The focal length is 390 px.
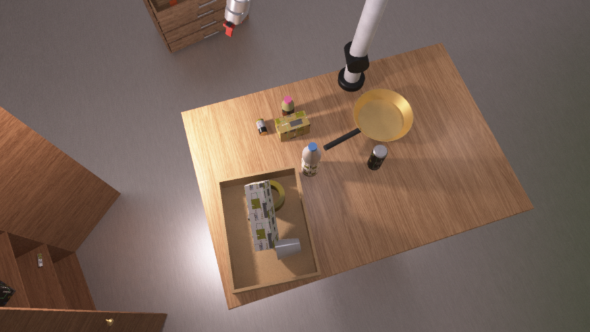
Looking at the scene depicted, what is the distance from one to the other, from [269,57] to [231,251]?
5.898 feet

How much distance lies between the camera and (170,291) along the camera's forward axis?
7.278 feet

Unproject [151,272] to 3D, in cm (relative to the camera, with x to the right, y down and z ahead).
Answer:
(-83.8, 61.9, 225.6)

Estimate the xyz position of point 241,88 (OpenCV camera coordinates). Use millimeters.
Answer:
(-376, -542, 2713)

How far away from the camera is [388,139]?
1.52 metres

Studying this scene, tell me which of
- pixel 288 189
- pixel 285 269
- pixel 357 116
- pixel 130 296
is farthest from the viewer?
pixel 130 296

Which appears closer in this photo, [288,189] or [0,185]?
[288,189]

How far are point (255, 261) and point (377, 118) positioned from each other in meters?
0.75

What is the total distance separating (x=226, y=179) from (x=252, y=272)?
0.34 m

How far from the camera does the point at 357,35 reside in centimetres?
136.8

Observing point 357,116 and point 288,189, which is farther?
point 357,116

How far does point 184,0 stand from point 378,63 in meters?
1.43

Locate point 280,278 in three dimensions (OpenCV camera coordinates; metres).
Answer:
(-0.049, 0.394, 1.352)

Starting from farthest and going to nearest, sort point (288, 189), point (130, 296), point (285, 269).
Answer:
point (130, 296), point (288, 189), point (285, 269)

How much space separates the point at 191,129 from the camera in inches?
61.64

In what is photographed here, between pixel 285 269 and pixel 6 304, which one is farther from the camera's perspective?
pixel 6 304

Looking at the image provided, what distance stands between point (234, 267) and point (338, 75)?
0.90 meters

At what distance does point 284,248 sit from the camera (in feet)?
4.34

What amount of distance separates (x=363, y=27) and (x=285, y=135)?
0.48 metres

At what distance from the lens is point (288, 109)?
1502 millimetres

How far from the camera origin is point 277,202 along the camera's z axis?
1.40 meters

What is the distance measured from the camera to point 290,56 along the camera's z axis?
281.2 cm

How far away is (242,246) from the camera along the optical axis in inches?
54.84
